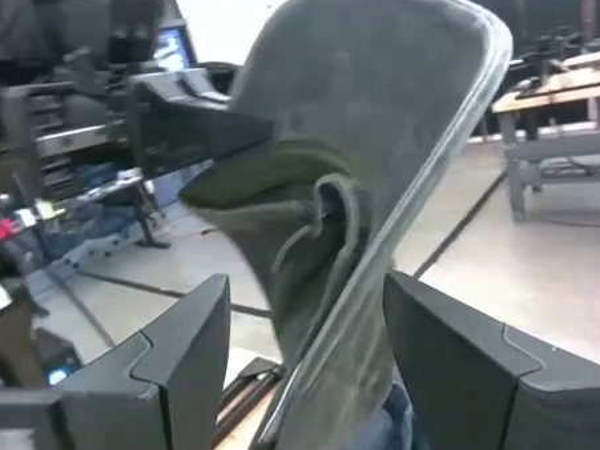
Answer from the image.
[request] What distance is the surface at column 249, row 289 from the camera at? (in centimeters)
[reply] around 324.6 centimeters
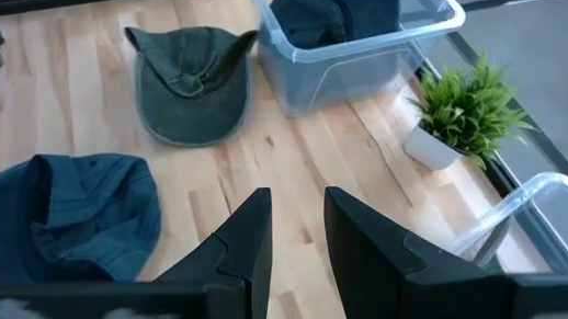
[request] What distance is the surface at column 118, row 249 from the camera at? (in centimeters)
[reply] around 38.8 centimeters
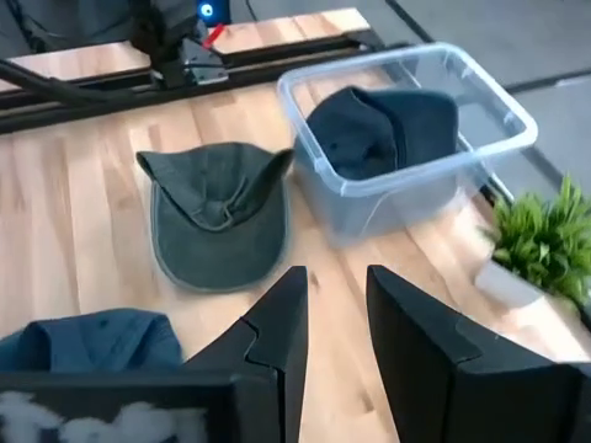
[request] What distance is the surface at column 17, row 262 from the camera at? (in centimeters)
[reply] around 47.7 centimeters
